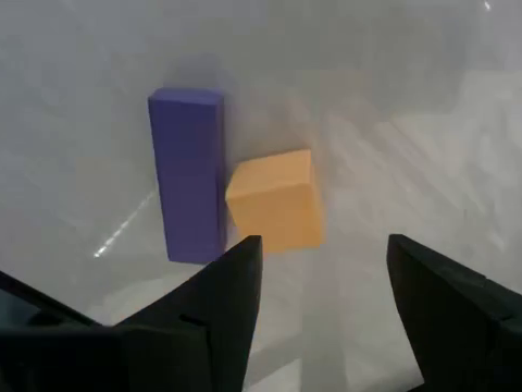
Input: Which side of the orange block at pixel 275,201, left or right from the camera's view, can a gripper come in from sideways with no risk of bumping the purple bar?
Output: Right
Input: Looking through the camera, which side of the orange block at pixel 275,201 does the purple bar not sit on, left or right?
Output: Right
